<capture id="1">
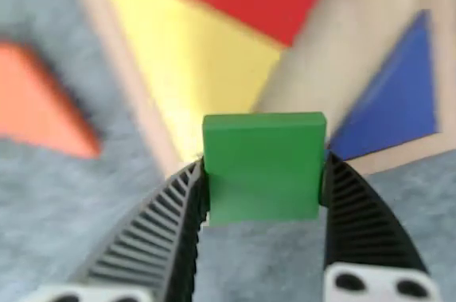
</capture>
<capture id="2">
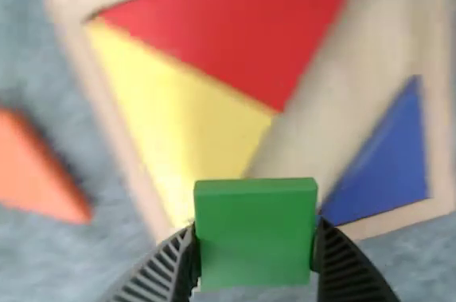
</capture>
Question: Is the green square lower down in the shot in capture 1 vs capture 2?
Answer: No

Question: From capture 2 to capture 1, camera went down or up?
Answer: Down

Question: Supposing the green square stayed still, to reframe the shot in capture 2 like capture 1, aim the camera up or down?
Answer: Down

